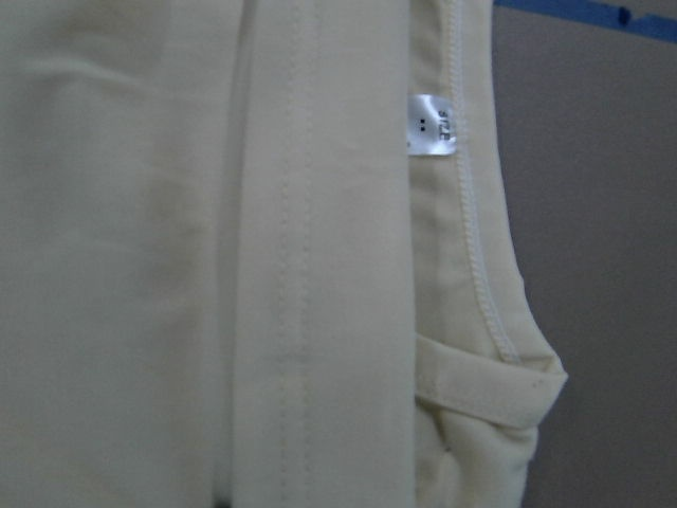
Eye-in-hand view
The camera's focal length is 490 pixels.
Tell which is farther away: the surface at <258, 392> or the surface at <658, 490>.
surface at <658, 490>

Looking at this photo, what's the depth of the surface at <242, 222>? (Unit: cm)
14.1

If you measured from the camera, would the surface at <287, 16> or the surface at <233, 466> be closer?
surface at <233, 466>

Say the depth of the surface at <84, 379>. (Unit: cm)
13.4

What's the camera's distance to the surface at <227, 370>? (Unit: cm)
14.0

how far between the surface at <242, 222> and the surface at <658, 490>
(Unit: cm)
15.9

